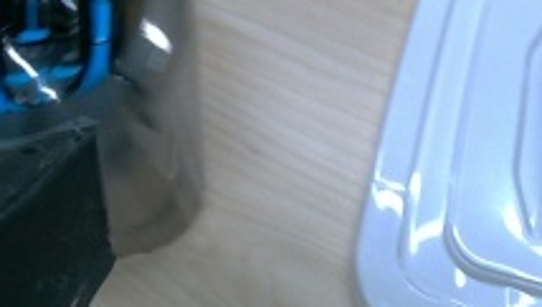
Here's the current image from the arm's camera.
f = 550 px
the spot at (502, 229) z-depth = 236 millimeters
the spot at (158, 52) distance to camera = 134 millimeters
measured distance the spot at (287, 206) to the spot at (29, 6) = 152 millimeters
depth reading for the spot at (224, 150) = 269 millimeters
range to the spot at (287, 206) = 252 millimeters
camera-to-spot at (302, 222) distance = 248 millimeters
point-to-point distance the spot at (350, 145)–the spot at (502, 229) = 78 millimeters
